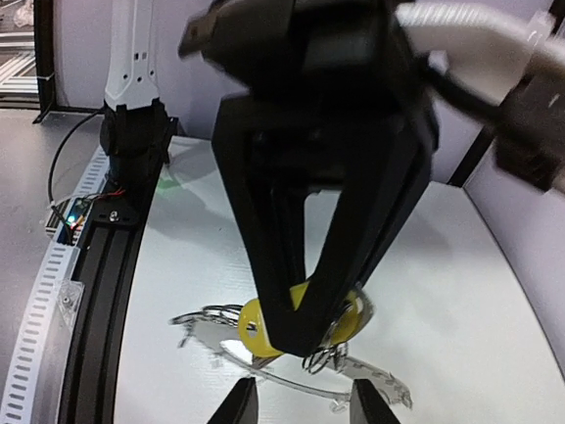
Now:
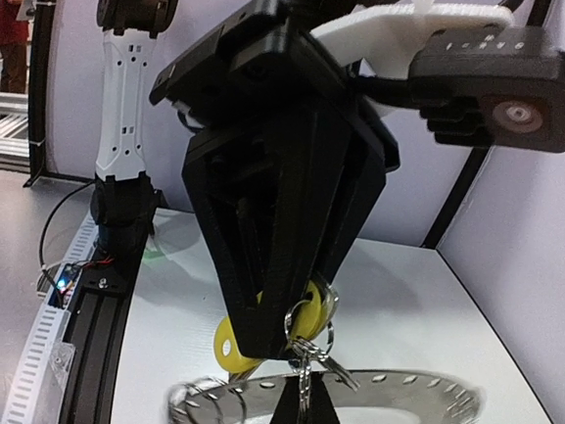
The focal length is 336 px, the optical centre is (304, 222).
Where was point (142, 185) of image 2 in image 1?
[156, 113]
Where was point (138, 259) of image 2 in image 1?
[151, 190]
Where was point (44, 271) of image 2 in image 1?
[53, 208]
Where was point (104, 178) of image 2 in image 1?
[114, 108]
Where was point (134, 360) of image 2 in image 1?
[145, 297]
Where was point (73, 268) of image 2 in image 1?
[84, 202]
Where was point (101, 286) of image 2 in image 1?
[112, 219]
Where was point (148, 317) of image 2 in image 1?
[161, 251]
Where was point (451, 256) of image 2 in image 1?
[479, 196]
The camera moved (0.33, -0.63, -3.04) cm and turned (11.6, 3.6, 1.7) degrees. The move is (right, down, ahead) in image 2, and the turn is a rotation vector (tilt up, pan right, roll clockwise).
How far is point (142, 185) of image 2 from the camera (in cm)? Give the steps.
In image 1: (156, 113)
Lens distortion: too large to triangulate
Depth by eye ≈ 41.5 cm
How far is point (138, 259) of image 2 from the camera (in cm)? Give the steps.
In image 1: (151, 190)
Lens distortion: too large to triangulate
Depth by eye ≈ 48.9 cm
